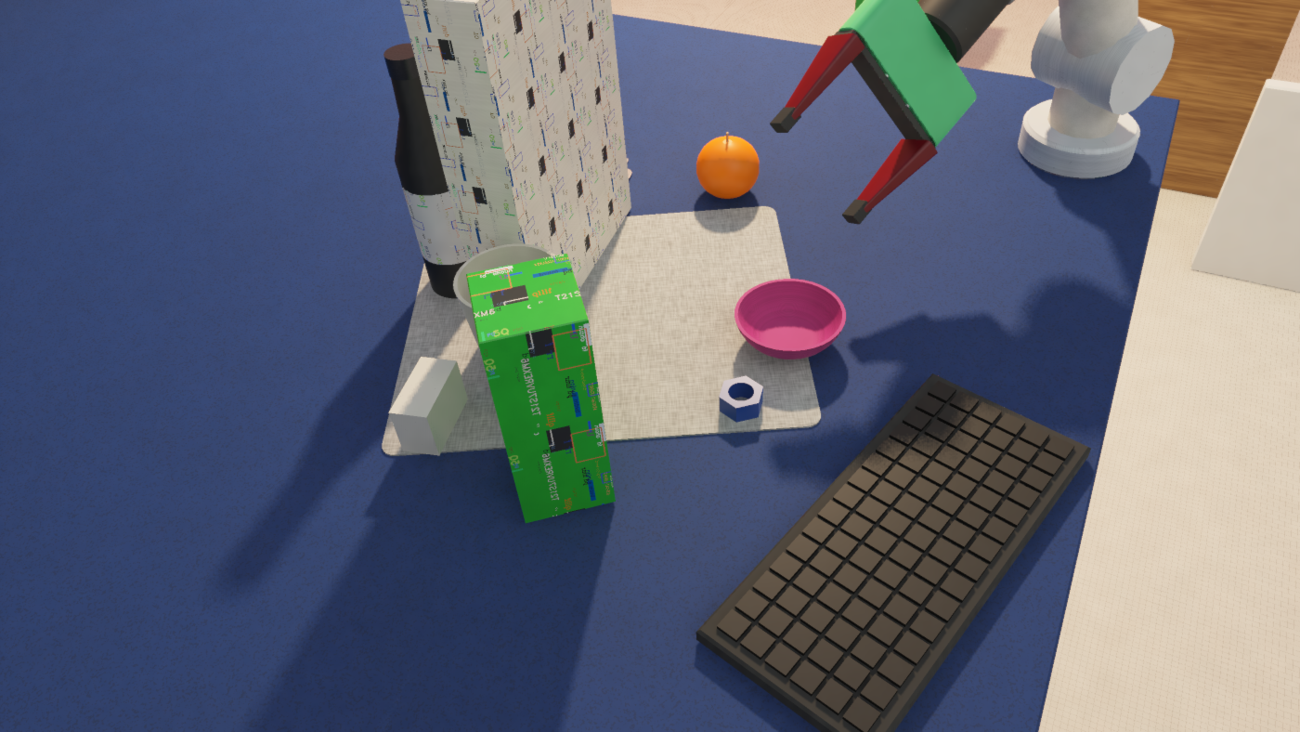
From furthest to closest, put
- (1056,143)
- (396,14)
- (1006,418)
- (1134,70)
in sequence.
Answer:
(396,14), (1056,143), (1134,70), (1006,418)

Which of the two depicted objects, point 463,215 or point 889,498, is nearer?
point 889,498

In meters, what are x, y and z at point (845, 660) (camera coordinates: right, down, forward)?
(0.121, 0.182, 0.581)

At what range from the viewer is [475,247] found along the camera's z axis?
776mm

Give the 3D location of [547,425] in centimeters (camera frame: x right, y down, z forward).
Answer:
(-6.9, 4.0, 63.0)

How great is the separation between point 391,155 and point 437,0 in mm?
491

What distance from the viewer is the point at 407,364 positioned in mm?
827

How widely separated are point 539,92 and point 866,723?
505 mm

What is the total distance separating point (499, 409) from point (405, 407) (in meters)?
0.148

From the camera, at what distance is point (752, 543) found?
66.8cm

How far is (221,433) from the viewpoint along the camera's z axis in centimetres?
78.4

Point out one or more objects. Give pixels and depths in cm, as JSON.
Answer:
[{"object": "box", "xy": [543, 385], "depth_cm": 60.4}, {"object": "keyboard", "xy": [893, 559], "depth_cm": 63.1}]

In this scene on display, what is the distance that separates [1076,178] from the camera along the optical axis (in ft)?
3.165

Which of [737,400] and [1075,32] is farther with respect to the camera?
[1075,32]

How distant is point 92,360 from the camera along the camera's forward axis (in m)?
0.863

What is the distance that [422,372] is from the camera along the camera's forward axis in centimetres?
75.3

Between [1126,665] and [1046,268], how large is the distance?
3.026 feet

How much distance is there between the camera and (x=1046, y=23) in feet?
3.031
